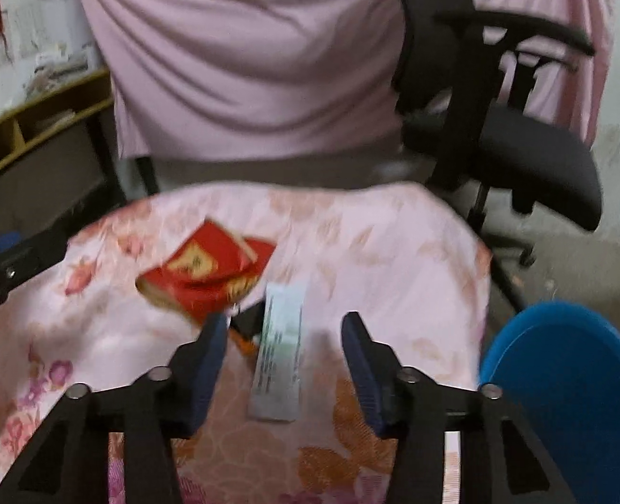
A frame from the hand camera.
Q: What distance separates the spot at (173,273) from the camera?
A: 5.9 in
Q: Answer this for the image: the spot at (81,40) closer to the camera than the spot at (336,471)? (Y/N)
A: N
Q: How far is the spot at (522,209) from me, looking through this camera?
A: 20.8 in
Q: How far from the camera would you say the spot at (403,363) is?
A: 5.2 in
Q: Distance of the spot at (136,340) from the lens?
A: 6.1 in
